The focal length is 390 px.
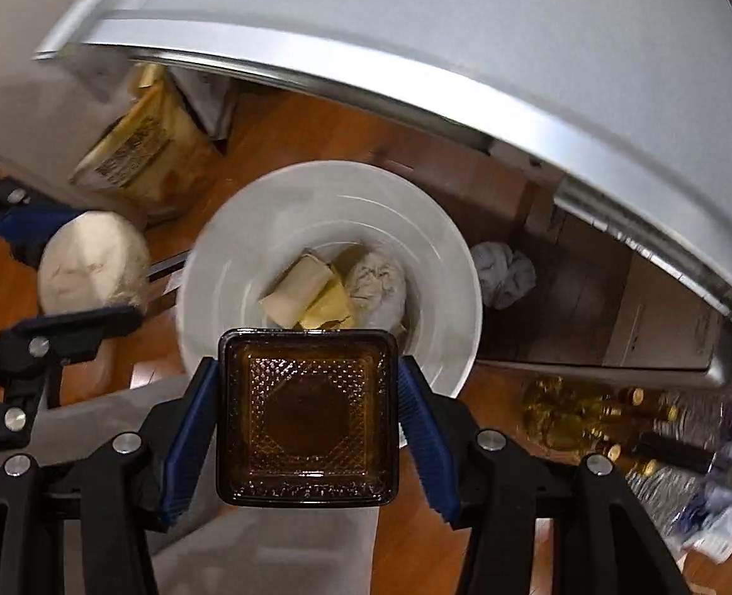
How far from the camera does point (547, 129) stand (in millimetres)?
103

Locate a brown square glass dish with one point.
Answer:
[308,410]

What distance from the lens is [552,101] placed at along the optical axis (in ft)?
0.364

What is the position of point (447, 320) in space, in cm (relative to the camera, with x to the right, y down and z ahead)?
(8.4, 2.4, 39.3)

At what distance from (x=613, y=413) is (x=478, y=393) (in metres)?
0.298

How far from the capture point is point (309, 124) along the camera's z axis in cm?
90.0

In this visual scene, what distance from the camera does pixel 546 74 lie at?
0.113 meters

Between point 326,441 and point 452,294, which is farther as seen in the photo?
point 452,294

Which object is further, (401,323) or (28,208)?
(401,323)

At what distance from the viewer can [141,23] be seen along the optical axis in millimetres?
124

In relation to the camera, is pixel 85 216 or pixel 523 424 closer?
pixel 85 216

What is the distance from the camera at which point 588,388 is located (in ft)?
2.262

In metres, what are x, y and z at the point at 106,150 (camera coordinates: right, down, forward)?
(-0.480, -0.275, 0.568)

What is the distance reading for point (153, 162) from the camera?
2.214ft

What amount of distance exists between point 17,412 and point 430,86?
16.3 cm

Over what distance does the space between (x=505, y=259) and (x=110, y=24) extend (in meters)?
0.773

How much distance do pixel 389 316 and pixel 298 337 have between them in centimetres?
36.4

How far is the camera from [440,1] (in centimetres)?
12.0
